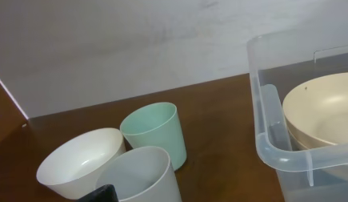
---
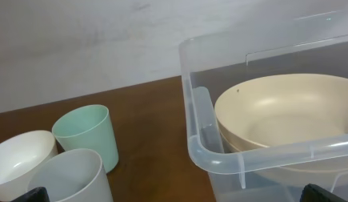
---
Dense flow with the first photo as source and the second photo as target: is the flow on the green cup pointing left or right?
Left
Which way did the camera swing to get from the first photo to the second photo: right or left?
Right
